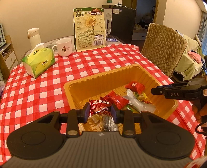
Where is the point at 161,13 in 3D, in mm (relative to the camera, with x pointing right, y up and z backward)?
(1212, 1367, -1279)

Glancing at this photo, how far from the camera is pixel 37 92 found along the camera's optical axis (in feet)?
0.98

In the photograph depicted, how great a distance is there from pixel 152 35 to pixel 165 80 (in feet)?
2.03

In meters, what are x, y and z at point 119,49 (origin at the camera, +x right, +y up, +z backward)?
(0.112, 0.200, -0.566)

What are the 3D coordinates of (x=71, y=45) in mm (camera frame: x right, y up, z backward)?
(-159, 194, -474)

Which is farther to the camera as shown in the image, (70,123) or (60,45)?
(60,45)

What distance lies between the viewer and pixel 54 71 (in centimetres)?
38.8

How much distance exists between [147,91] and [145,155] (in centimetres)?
31.1

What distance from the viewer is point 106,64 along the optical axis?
17.59 inches

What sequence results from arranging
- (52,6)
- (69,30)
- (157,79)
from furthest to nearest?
1. (69,30)
2. (52,6)
3. (157,79)

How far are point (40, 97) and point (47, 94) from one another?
2.7 centimetres

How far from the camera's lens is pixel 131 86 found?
1.054ft

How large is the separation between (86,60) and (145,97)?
309mm

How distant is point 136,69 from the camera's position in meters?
0.34

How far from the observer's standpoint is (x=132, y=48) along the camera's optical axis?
606 mm

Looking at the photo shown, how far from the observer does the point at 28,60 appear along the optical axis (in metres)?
0.32

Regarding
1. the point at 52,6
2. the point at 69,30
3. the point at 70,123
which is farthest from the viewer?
the point at 69,30

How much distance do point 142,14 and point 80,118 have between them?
437.1 centimetres

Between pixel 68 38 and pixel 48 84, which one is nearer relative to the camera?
pixel 48 84

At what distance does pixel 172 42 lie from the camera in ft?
2.01

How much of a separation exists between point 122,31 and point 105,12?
12.14 inches

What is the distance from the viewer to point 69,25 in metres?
0.98

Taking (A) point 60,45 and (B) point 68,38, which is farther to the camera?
(B) point 68,38
